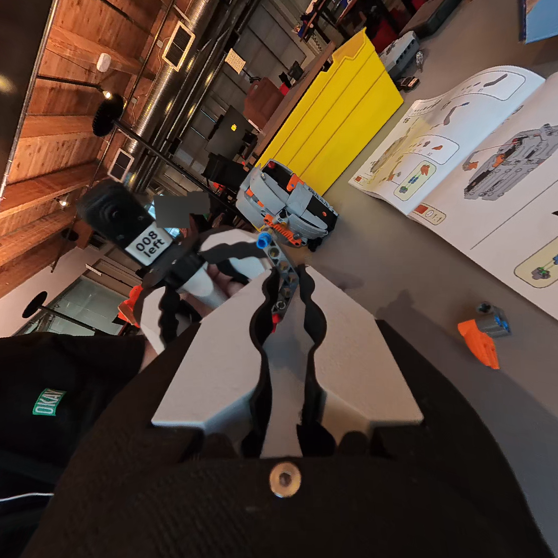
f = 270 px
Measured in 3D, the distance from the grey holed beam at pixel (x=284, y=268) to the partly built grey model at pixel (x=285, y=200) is 198mm.
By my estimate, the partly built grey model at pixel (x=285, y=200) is 316mm from the camera.
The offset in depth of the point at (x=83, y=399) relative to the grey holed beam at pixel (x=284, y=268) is 218mm.
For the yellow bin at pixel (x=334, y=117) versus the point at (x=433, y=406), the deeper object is the yellow bin at pixel (x=334, y=117).
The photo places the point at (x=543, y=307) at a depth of 115mm.
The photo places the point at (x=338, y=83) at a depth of 367mm.
